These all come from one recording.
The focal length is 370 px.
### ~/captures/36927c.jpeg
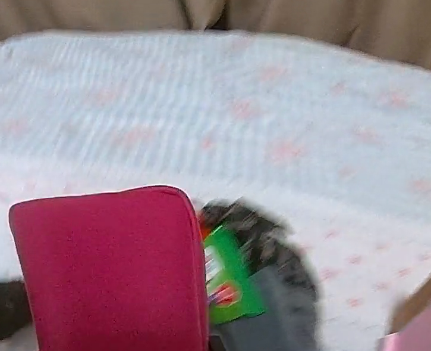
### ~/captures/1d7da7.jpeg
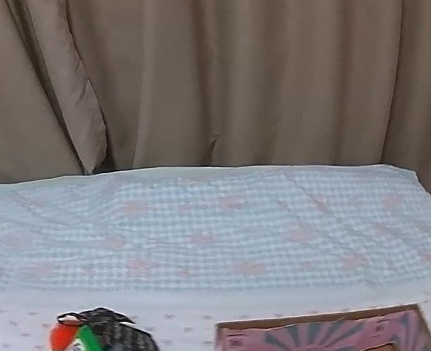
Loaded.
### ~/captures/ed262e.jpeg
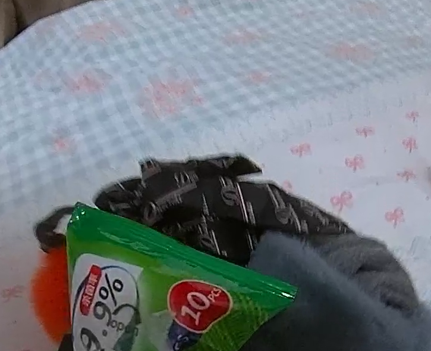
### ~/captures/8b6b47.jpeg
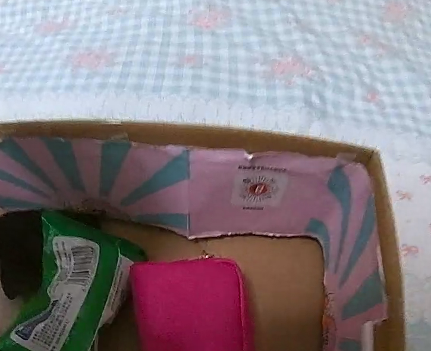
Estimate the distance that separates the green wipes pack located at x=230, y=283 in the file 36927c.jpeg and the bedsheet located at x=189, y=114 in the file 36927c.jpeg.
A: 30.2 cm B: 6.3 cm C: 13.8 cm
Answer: A: 30.2 cm
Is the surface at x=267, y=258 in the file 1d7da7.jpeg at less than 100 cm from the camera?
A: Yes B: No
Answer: A: Yes
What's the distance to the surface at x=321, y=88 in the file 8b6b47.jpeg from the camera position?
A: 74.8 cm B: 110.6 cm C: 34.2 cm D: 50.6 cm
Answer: C: 34.2 cm
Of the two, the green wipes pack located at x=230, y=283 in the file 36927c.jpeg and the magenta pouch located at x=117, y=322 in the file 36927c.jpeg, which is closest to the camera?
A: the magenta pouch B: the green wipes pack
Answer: A: the magenta pouch
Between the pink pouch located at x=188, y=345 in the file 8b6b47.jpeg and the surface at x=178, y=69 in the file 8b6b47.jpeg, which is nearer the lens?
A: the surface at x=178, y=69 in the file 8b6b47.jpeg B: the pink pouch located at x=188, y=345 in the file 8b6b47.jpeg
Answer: B: the pink pouch located at x=188, y=345 in the file 8b6b47.jpeg
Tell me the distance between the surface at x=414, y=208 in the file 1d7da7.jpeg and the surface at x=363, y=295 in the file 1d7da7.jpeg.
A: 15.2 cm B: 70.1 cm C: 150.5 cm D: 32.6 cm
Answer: D: 32.6 cm
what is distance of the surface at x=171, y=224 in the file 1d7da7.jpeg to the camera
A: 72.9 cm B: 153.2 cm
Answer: A: 72.9 cm
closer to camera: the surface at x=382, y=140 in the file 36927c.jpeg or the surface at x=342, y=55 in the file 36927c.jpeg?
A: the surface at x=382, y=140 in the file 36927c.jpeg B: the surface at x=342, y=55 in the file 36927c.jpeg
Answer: A: the surface at x=382, y=140 in the file 36927c.jpeg
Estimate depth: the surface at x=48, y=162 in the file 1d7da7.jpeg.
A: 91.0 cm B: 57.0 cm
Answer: A: 91.0 cm
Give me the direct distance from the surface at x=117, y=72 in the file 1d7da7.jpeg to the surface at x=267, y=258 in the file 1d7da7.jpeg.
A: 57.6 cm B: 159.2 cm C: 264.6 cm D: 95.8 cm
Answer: A: 57.6 cm
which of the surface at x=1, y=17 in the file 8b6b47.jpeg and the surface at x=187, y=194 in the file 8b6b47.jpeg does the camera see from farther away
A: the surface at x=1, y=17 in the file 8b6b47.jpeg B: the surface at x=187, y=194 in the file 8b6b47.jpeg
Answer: A: the surface at x=1, y=17 in the file 8b6b47.jpeg
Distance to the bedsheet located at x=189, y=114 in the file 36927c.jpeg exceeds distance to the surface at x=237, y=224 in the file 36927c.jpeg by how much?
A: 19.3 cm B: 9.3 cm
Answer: A: 19.3 cm
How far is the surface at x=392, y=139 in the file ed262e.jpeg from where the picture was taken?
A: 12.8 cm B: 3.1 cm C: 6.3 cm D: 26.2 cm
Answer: D: 26.2 cm
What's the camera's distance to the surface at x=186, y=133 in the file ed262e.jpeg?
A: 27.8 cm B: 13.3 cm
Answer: A: 27.8 cm
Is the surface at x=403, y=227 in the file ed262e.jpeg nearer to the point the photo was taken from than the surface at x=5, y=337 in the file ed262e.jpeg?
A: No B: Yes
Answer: A: No
